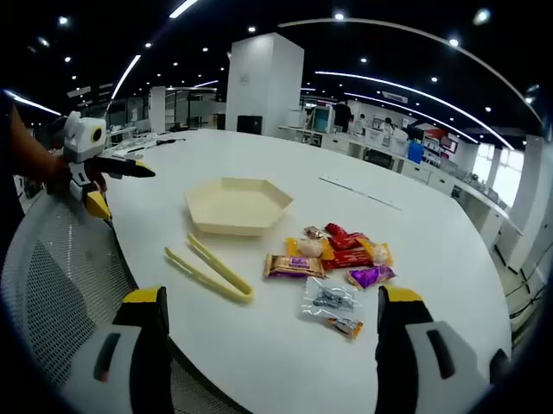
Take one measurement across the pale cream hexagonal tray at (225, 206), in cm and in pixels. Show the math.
Physical span ≈ 19.8 cm
Edges: (188, 204), (284, 209)
Apparent span = √((284 - 188)² + (209 - 204)²) = 96 px
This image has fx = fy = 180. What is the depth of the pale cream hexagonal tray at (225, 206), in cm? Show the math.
Distance = focal length · physical span / apparent span = 180 · 19.8 / 96 = 37.1 cm
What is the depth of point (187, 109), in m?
5.19
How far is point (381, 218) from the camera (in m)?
0.40
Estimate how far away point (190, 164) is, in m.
0.62
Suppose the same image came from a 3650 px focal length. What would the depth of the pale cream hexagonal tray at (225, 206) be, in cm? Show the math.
Distance = focal length · physical span / apparent span = 3650 · 19.8 / 96 = 752.8 cm
